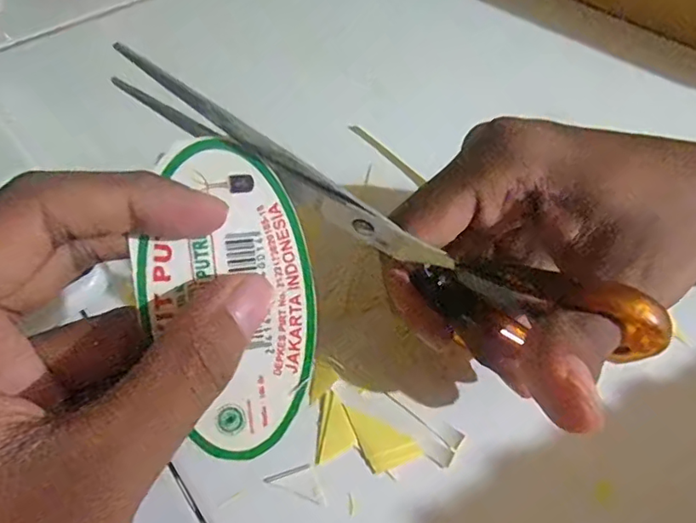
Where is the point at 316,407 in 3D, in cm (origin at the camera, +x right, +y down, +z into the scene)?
(-1.2, 5.7, 21.1)

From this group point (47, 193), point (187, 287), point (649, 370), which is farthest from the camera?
point (649, 370)

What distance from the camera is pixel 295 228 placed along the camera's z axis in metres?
0.153

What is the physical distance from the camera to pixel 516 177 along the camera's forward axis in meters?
0.165

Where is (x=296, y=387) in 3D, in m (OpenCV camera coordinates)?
(-0.014, 0.035, 0.148)

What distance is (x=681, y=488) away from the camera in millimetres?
201

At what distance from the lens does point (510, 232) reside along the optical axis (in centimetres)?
17.2

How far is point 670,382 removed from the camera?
22.4cm

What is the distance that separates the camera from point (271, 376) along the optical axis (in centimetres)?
14.8

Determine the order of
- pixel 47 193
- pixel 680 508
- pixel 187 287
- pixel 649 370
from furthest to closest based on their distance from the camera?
1. pixel 649 370
2. pixel 680 508
3. pixel 187 287
4. pixel 47 193

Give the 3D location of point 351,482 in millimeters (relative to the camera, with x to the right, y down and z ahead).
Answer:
(1, 81, 197)

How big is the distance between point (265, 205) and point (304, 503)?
11.1 cm

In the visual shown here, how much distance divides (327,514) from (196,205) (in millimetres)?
121

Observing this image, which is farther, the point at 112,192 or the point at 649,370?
the point at 649,370

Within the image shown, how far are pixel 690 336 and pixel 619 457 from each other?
0.067 metres

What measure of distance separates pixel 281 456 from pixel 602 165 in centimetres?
15.0

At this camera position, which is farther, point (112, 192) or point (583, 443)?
point (583, 443)

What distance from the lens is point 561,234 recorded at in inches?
6.52

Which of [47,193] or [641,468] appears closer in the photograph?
[47,193]

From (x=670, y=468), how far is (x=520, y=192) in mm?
127

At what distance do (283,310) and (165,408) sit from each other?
43 mm

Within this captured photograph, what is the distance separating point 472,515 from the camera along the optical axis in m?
0.194

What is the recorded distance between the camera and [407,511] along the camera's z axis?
193 mm
